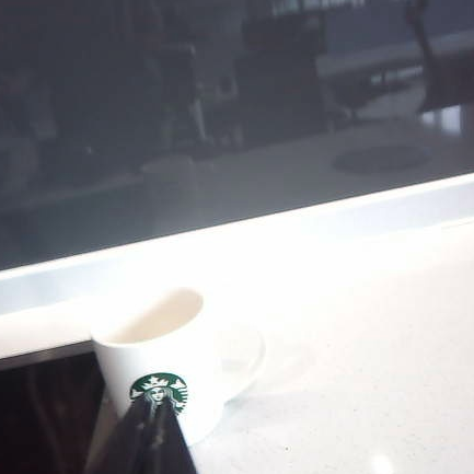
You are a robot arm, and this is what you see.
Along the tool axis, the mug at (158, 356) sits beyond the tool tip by 16.3 cm.
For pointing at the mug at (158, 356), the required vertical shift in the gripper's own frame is down.
